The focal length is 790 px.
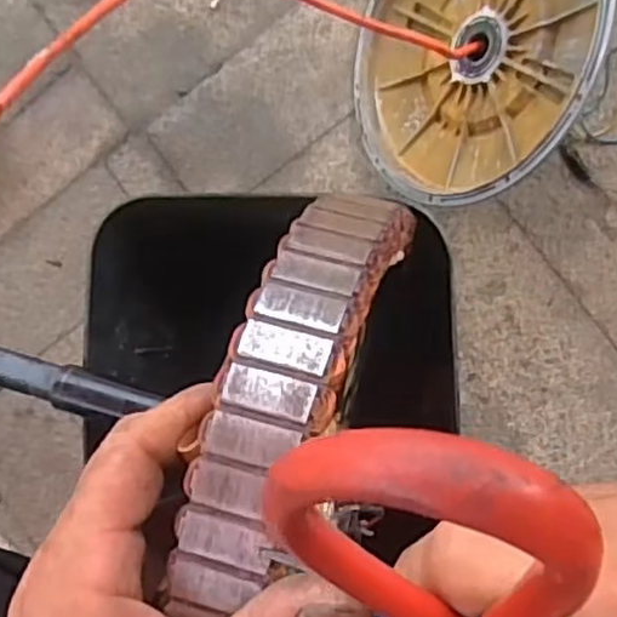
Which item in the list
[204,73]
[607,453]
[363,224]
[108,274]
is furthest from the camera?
[204,73]

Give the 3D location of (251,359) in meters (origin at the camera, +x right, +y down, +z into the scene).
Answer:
(-0.015, 0.014, 0.218)

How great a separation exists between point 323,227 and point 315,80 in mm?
427

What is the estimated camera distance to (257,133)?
657 mm

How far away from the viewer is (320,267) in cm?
23.4

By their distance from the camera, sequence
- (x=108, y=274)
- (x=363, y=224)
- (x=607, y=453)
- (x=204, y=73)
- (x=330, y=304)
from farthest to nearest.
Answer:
(x=204, y=73) → (x=607, y=453) → (x=108, y=274) → (x=363, y=224) → (x=330, y=304)

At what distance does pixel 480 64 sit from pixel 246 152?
0.672ft

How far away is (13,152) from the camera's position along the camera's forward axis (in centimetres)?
70.7

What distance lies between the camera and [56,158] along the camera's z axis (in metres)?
0.700

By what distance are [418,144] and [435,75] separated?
5.2 cm

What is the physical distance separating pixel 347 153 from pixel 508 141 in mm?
148

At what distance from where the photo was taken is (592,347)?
59.8 cm

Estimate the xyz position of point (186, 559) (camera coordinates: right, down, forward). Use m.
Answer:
(-0.033, 0.067, 0.211)

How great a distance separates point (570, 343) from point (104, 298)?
386mm

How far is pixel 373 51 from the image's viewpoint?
628 mm

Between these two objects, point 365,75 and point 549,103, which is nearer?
point 549,103

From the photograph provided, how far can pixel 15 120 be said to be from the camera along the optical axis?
704mm

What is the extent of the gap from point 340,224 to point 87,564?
12.4 centimetres

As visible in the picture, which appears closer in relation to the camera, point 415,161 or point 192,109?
point 415,161

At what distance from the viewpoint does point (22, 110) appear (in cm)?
70.4

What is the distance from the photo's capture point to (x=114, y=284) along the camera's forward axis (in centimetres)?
35.6

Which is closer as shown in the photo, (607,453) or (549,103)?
(549,103)

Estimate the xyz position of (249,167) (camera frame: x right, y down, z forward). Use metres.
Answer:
(-0.048, -0.115, 0.659)
